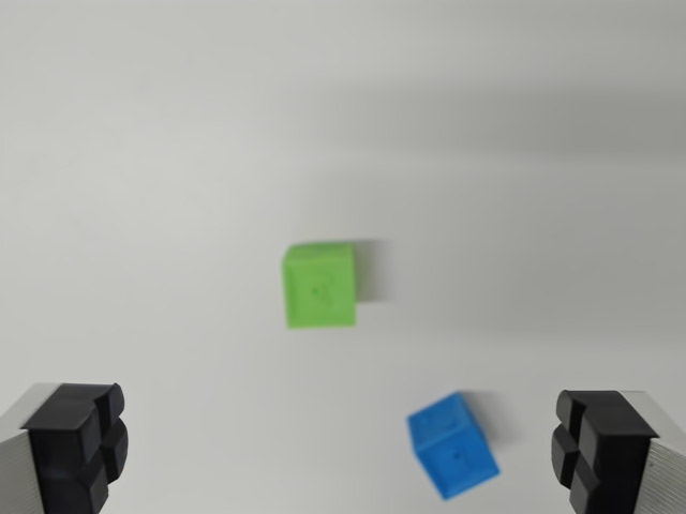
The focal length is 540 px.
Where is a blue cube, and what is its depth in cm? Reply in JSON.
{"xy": [453, 446], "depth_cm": 44.1}
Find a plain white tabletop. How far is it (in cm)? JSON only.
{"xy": [161, 161], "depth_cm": 43.9}
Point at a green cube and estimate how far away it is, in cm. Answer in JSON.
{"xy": [319, 285], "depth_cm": 41.3}
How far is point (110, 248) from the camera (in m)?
0.46
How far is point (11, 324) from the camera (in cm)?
47.5
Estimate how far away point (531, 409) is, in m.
0.49
